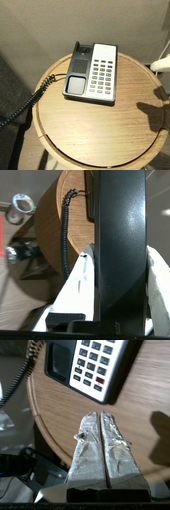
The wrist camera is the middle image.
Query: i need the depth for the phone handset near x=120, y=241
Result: 88 millimeters, roughly.
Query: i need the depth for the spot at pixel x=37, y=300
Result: 897 millimeters, roughly.
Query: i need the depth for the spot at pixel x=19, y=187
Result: 758 millimeters, roughly.
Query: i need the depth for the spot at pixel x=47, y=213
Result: 425 millimeters, roughly.
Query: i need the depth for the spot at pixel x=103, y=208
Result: 89 millimeters, roughly.
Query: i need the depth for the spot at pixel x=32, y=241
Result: 964 millimeters, roughly.
